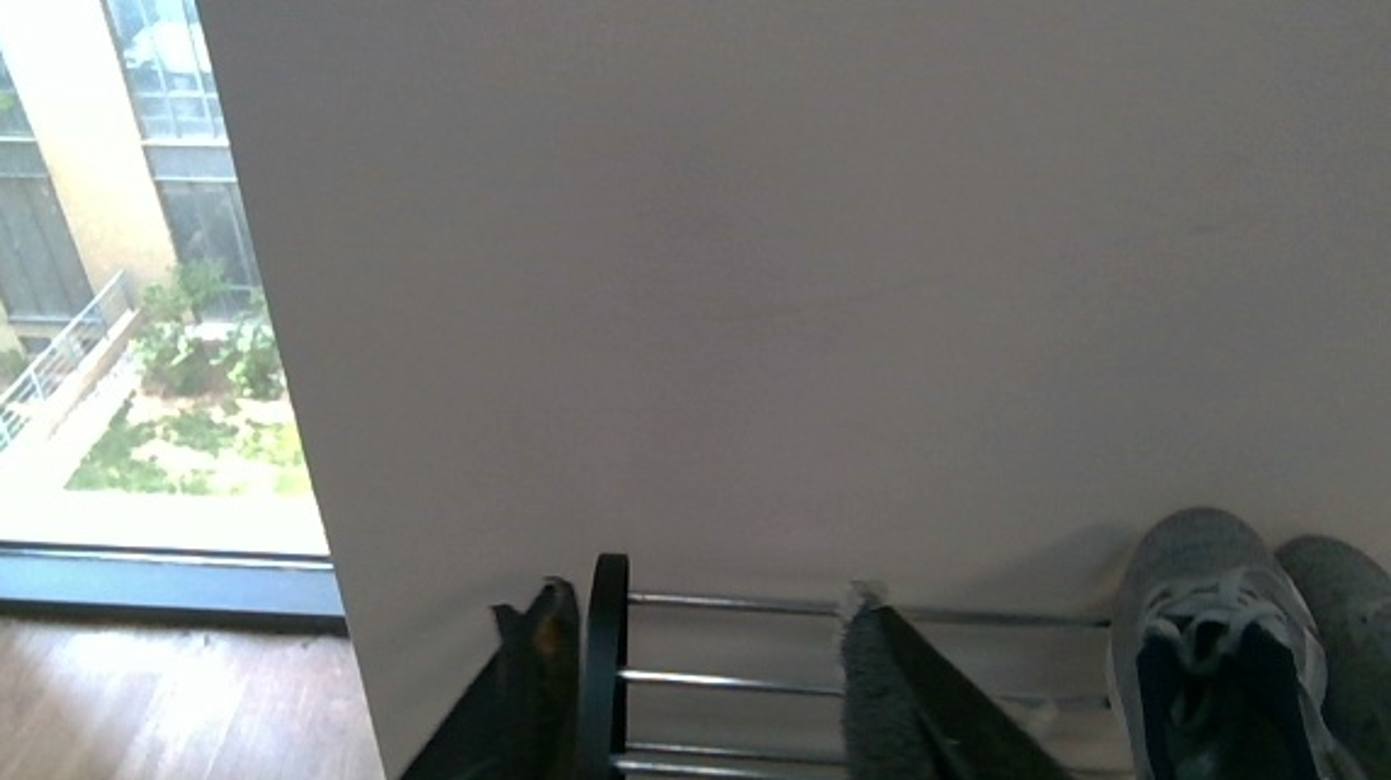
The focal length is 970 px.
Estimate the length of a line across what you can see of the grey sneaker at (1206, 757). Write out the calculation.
Real size ~ 8.4 cm
Edge pixels: (1139, 773), (1327, 731)
Size in the image = sqrt((1327 - 1139)**2 + (773 - 731)**2) = 193 px
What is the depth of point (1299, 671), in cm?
44.6
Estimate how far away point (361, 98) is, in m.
0.46
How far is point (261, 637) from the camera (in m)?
1.24
